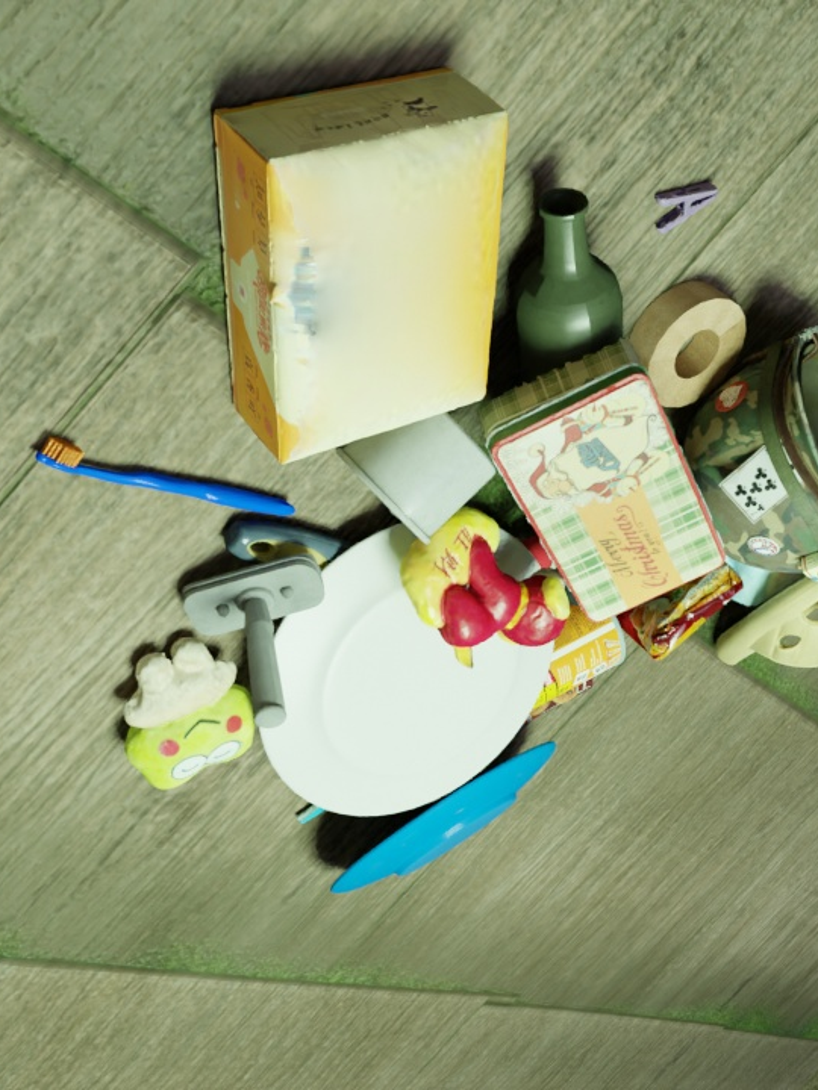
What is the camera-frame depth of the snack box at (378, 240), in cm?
78.5
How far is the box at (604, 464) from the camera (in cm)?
94.7
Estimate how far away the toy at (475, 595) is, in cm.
96.6
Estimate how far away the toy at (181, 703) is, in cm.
94.7
